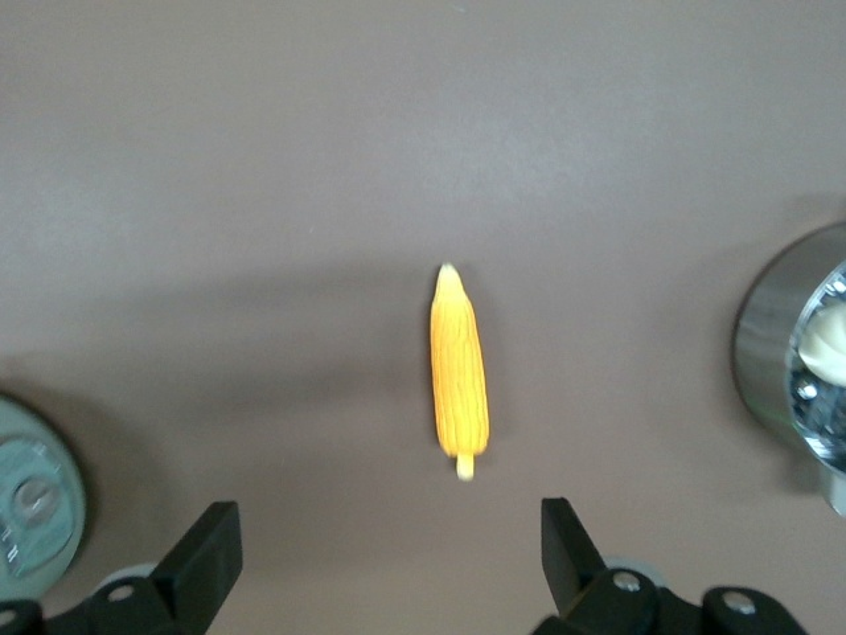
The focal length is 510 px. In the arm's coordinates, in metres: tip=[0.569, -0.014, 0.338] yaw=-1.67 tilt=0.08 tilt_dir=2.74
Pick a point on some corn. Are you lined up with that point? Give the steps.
Corn: pixel (456, 351)
Spot straight below the gripper: (420, 313)
Offset right in the picture ≈ 0.033 m
Offset up in the picture ≈ -0.029 m
Picture right, in the arm's axes = (cos(yaw), sin(yaw)) = (cos(-1.67), sin(-1.67)) = (-0.099, -0.995)
Picture up, in the arm's axes = (-sin(yaw), cos(yaw)) = (0.995, -0.099)
Move = offset right × picture right + offset up × picture up = 0.033 × (-0.099, -0.995) + (-0.029) × (0.995, -0.099) = (-0.032, -0.030) m
Goal = tip + move = (0.569, -0.014) + (-0.032, -0.030) = (0.537, -0.044) m
Length of the move = √((-0.032)² + (-0.030)²) = 0.044 m
Lined up (within 0.02 m)? 0.044 ≥ 0.02, so no
